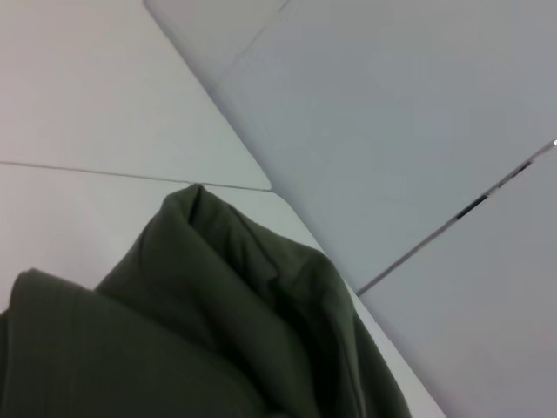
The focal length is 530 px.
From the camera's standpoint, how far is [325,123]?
2.305 ft

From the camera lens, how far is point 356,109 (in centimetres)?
68.3

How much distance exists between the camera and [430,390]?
64.3 centimetres

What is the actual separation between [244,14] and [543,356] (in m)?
0.58

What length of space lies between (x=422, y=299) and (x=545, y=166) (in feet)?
0.67

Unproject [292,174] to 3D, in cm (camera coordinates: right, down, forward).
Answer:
(2.7, -5.2, 72.6)

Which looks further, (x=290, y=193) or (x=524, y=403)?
(x=290, y=193)

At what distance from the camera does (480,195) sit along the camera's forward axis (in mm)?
617

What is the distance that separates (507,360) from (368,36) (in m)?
0.42

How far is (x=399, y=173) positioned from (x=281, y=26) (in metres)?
0.26

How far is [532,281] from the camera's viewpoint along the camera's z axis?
0.59 metres

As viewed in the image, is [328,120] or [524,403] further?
[328,120]

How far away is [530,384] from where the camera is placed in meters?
0.59

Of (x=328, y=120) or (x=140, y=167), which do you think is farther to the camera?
(x=328, y=120)

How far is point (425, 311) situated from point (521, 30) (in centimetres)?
33.9

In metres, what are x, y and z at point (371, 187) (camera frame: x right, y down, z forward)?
(0.125, -0.031, 0.676)

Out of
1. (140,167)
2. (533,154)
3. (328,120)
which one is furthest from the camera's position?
(328,120)

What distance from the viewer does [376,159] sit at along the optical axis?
2.204ft

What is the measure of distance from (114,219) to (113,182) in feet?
0.15

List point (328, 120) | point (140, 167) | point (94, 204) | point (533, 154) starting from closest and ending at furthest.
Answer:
1. point (94, 204)
2. point (140, 167)
3. point (533, 154)
4. point (328, 120)

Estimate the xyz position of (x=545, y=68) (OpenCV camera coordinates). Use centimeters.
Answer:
(29.6, -15.7, 58.3)

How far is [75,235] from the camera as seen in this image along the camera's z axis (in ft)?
1.22

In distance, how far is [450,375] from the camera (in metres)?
0.63
